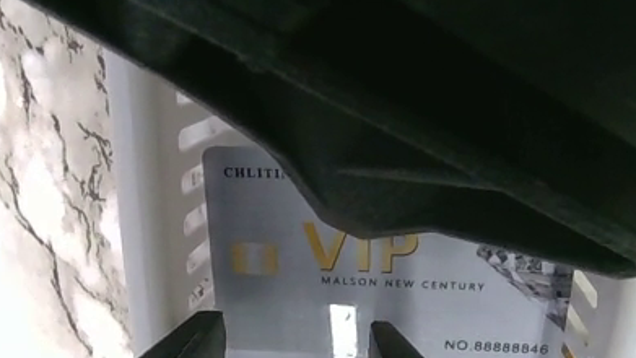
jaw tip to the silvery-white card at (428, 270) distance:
1.4 inches.
